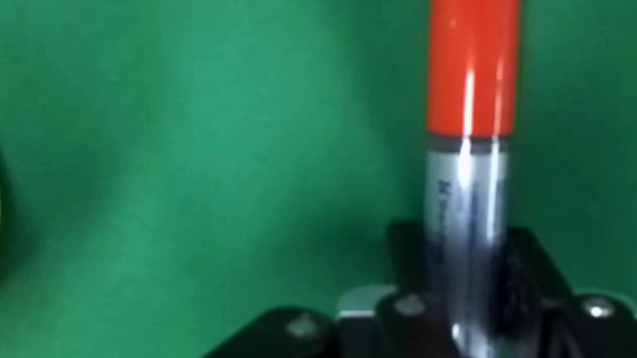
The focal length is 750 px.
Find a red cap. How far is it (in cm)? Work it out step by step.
Position in the image: (475, 41)
Opposite edges: (429, 40), (518, 43)
Size in pixels = sqrt((518 - 429)**2 + (43 - 40)**2) = 89 px
Physical size ~ 1.8 cm
Distance from the camera = focal length * physical size / size in pixels = 750 * 1.8 / 89 = 15.2 cm
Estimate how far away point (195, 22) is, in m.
0.159
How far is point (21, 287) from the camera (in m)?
0.172
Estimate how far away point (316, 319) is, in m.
0.122
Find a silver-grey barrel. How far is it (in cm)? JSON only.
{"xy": [466, 202], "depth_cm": 15.5}
